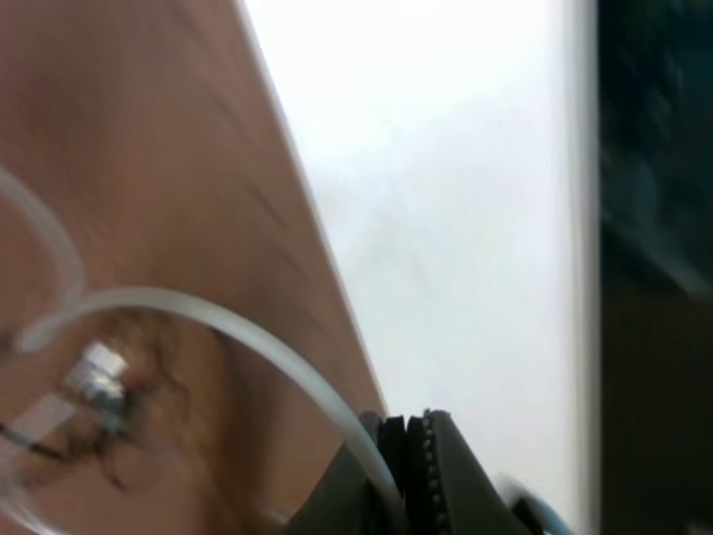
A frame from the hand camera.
- Checking: how far is pixel (320,372) from my camera right now?
- 77.2 centimeters.
- Compare pixel (432,454) with pixel (171,106): which one is closer to the camera?
- Pixel (432,454).
- Need depth of pixel (348,202) from the camera.
- 67.5 centimeters.
- How distant is pixel (27,66) from pixel (348,202)?
- 37.4 centimeters.
